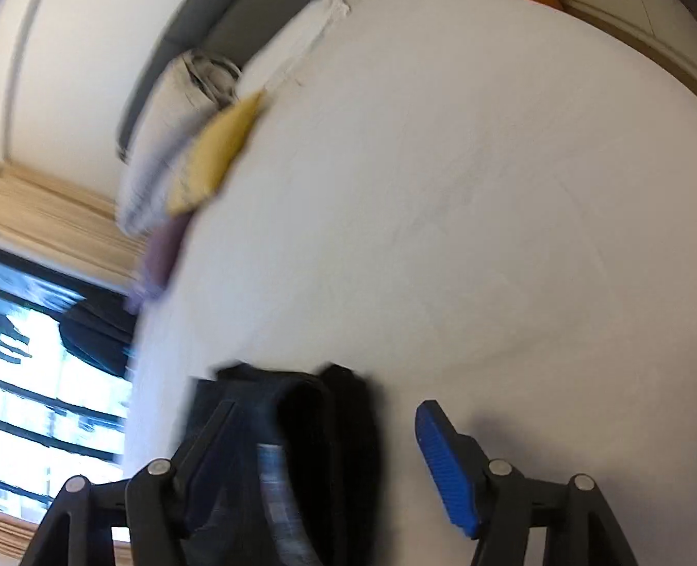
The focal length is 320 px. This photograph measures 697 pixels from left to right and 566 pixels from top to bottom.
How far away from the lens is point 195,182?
83.2cm

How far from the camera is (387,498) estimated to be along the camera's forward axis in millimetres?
140

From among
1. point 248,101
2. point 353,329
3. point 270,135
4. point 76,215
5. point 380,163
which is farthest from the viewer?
point 76,215

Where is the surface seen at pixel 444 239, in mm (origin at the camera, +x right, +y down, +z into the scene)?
(61, -28, 193)

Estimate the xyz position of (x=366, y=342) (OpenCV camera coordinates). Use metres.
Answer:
(0.012, 0.039, 0.205)

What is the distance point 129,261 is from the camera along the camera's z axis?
6.593 feet

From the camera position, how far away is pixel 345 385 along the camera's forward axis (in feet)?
0.61

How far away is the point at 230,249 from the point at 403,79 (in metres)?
0.39

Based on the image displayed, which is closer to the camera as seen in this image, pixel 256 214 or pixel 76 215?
pixel 256 214

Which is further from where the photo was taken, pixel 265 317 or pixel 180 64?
pixel 180 64

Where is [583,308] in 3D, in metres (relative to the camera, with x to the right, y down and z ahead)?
(0.107, 0.008, 0.113)

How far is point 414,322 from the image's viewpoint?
0.18 metres

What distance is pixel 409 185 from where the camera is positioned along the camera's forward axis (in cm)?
24.1

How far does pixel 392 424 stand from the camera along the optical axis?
0.16m

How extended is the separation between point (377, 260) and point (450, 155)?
0.330 feet

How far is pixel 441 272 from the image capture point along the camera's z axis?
0.18 metres

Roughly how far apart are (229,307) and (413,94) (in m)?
0.37

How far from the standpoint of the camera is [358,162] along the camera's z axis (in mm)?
316

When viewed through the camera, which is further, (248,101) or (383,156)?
(248,101)

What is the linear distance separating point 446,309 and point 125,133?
2262mm

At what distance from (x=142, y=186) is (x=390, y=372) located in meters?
1.64

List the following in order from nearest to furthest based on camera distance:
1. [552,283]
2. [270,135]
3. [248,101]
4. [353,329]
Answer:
[552,283] → [353,329] → [270,135] → [248,101]

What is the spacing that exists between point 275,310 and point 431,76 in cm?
31.1
